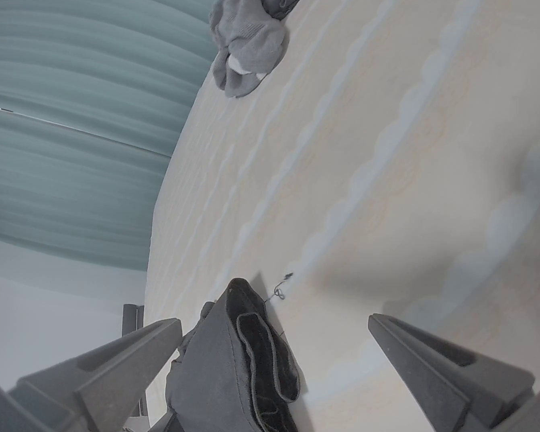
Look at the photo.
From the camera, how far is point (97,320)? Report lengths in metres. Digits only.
1.777
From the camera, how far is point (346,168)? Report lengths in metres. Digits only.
0.131
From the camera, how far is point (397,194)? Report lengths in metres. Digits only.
0.100
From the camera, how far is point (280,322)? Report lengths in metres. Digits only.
0.149
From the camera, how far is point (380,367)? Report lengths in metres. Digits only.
0.084
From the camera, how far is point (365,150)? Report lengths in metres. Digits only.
0.121
